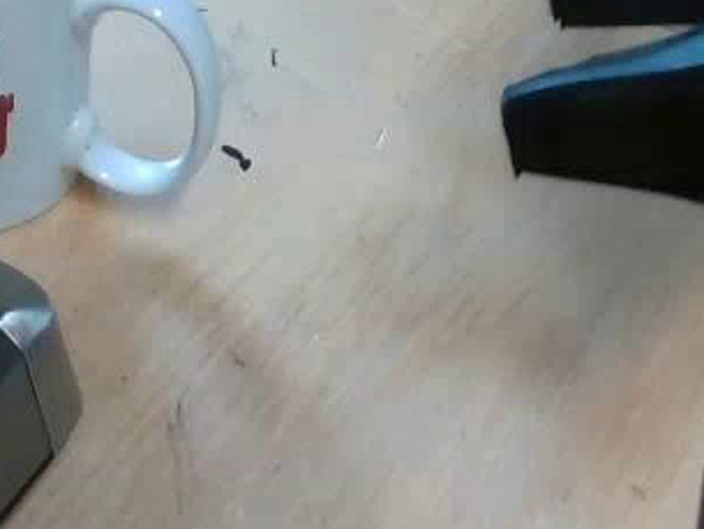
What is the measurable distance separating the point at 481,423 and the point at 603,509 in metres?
0.041

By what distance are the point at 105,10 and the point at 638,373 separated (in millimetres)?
191

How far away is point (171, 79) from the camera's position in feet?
1.588

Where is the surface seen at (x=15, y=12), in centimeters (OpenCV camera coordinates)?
(-8.8, -6.6, 36.0)

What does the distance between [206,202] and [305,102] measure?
6.3 cm

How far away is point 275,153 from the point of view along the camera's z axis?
468mm

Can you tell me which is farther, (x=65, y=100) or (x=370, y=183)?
(x=370, y=183)

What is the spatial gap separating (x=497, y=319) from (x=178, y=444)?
11.2 cm

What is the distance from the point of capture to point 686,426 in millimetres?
421

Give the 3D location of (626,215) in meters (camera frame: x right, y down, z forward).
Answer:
(0.091, -0.016, 0.479)

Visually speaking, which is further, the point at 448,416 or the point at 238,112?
the point at 238,112

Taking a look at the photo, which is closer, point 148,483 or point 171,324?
point 148,483

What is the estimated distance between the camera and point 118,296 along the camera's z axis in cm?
41.3

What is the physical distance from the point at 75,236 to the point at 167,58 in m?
0.094

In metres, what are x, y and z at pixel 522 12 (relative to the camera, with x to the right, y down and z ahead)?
(0.065, -0.097, 0.548)

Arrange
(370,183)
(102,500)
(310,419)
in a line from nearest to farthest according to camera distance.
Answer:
(102,500) < (310,419) < (370,183)

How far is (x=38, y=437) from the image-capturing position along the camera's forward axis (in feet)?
1.127

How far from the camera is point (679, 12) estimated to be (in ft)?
1.245

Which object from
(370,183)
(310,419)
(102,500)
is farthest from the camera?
(370,183)

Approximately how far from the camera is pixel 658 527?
1.293 ft

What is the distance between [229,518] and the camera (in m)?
0.369

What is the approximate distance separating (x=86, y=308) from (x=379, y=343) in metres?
0.088

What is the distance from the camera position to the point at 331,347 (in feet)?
1.363
